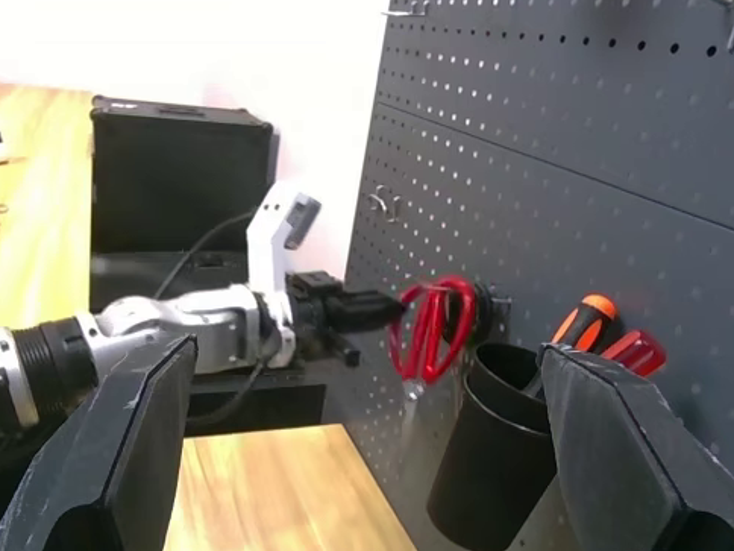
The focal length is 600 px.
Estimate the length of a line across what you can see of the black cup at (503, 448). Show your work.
Actual size ≈ 13.2 cm
Edge pixels: (472, 550), (532, 353)
Size in pixels = sqrt((532 - 472)^2 + (550 - 353)^2) = 206 px
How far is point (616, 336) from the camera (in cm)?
38.2
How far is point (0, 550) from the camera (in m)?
0.073
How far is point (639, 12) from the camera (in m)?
0.359
